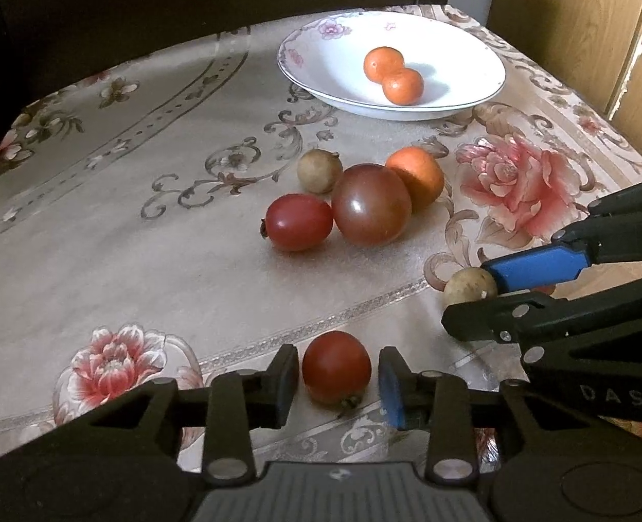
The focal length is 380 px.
* **sensor-to-spot at <74, 290> distance:** 19.0 centimetres
* **sensor-to-spot at <371, 308> distance:** 18.5 centimetres
* **farther item, the spot at <594, 141> vs the spot at <617, 475>:** The spot at <594, 141>
* **the spot at <555, 359> distance from lens:** 9.1 centimetres
* **straight-line distance the spot at <617, 475> to the spot at <594, 141>:** 31.5 centimetres
* **the spot at <382, 140> z distance from camera:** 25.7 centimetres
* **the spot at <398, 225> depth from viewpoint:** 18.3 centimetres
